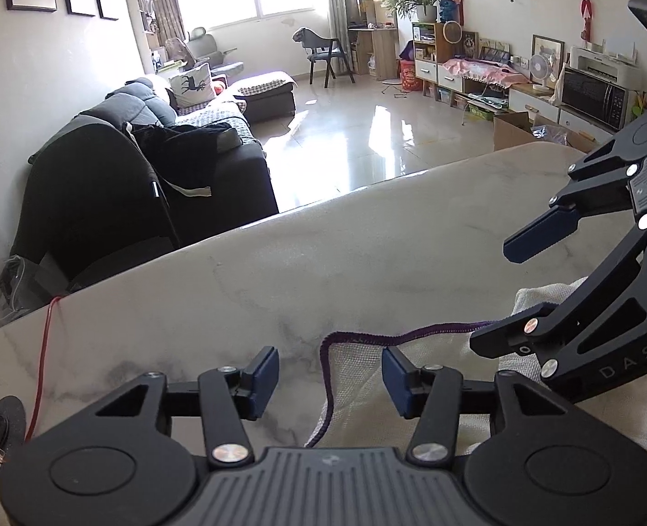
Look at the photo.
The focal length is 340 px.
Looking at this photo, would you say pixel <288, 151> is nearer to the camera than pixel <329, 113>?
yes

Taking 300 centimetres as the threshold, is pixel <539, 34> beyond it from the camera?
no

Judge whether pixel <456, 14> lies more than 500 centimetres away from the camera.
no

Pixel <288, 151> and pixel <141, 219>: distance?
about 170 centimetres

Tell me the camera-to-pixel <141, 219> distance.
about 88 centimetres

